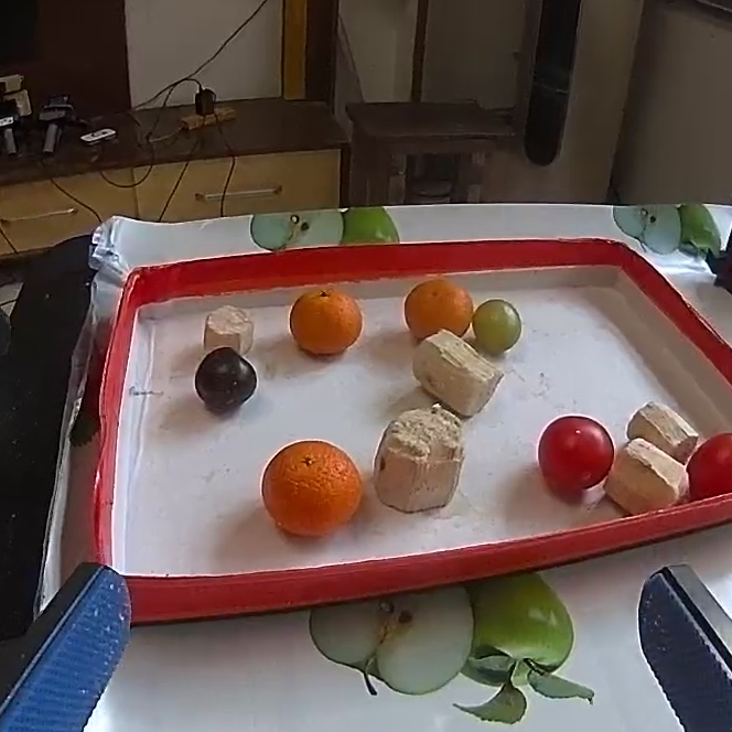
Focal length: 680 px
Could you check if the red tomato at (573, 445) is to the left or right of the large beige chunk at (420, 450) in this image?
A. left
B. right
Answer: B
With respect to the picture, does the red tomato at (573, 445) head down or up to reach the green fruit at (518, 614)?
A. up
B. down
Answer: B
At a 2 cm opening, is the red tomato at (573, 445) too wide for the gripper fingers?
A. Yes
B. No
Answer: A
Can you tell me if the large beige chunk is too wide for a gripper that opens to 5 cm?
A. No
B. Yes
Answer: A
